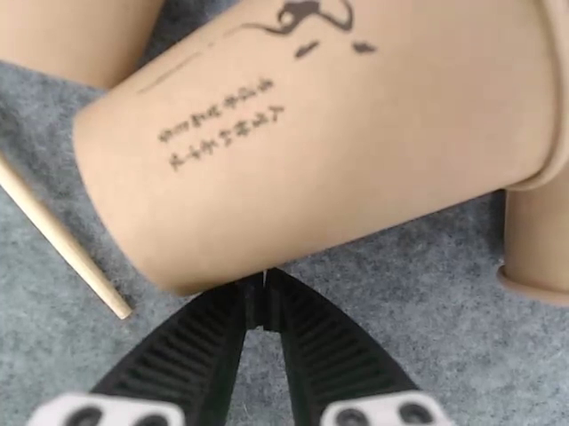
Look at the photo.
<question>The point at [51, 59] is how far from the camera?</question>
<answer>9.1 cm.</answer>
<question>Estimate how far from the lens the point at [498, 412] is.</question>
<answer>15.4 cm.</answer>
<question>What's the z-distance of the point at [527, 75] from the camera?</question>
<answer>7.0 cm.</answer>
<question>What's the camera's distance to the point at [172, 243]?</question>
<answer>9.0 cm.</answer>
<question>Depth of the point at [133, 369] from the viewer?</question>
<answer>8.4 cm.</answer>
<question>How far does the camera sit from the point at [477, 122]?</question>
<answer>7.4 cm.</answer>
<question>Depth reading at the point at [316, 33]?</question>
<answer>7.3 cm.</answer>
